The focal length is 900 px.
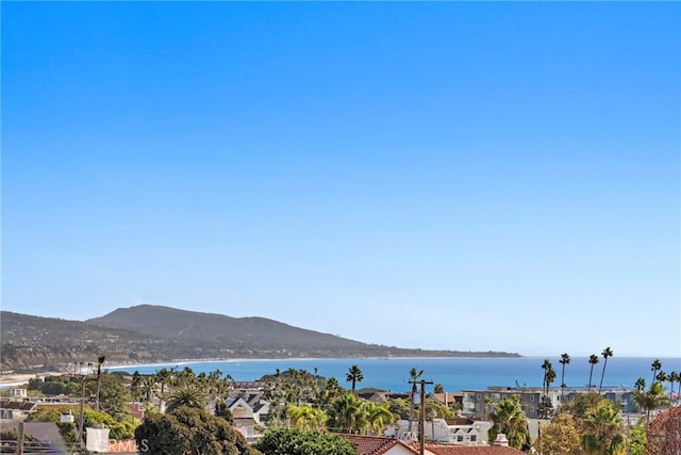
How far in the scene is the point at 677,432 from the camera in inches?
1533

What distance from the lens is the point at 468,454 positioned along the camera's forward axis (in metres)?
46.8

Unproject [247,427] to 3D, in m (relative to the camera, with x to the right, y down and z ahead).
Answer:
(-7.05, 15.15, 68.44)

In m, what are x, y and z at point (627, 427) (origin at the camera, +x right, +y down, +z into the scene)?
(25.13, 17.53, 79.19)

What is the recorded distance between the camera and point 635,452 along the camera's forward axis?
2506 inches

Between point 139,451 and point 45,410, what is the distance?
136ft

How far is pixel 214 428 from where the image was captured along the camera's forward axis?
37438 millimetres

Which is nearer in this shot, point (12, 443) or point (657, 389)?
point (12, 443)

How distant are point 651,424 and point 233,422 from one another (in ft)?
148

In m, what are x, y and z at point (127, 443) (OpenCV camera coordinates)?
(-13.00, 13.16, 55.06)

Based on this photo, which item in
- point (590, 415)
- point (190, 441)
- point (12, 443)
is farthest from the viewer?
point (590, 415)

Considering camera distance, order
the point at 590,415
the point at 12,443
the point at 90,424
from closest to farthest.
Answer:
the point at 12,443 < the point at 590,415 < the point at 90,424

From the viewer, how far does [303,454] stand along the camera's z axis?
39.7m

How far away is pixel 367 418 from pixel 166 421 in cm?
2639

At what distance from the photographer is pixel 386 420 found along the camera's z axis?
62.5 m

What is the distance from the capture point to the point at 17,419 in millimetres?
69562

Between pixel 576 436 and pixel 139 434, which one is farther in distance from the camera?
pixel 576 436

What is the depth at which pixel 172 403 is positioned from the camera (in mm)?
40219

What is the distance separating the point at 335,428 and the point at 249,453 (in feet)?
79.3

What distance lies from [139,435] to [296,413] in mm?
26413

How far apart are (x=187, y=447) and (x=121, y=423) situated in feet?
134

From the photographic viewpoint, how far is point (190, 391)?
40.6 metres

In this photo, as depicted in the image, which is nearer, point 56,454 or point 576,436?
point 56,454
